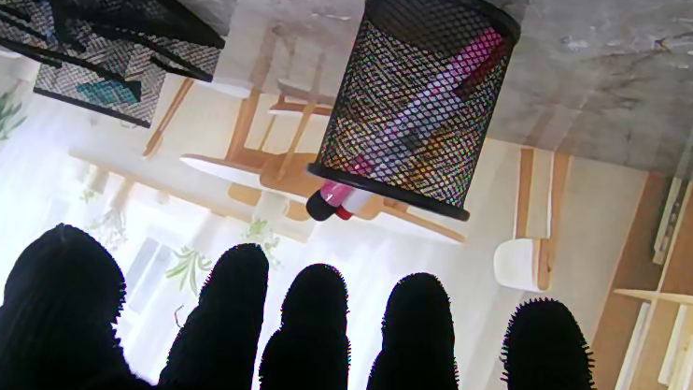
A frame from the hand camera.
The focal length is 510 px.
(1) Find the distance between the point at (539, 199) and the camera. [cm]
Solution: 51.4
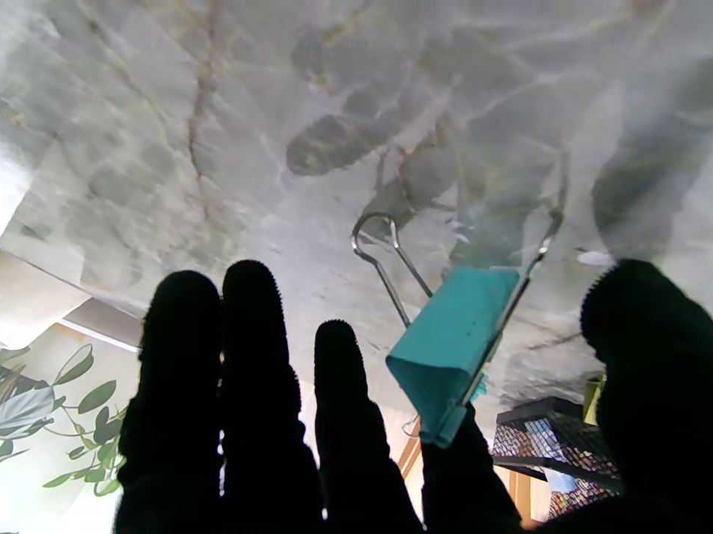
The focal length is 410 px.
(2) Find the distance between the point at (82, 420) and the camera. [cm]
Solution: 60.2
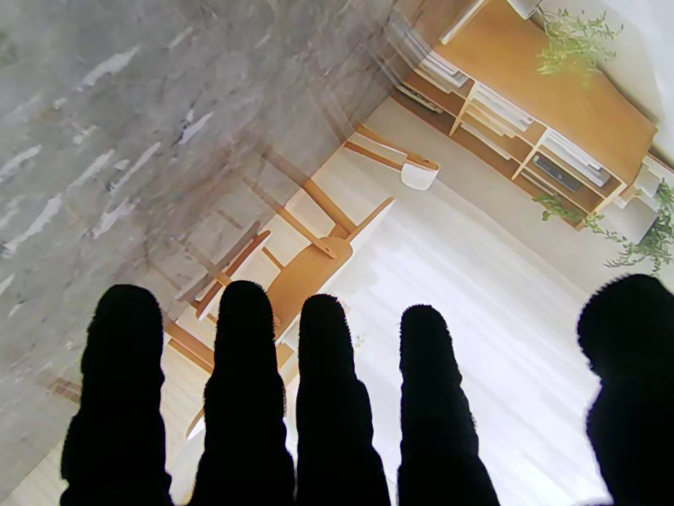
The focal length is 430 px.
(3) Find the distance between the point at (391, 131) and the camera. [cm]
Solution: 64.8
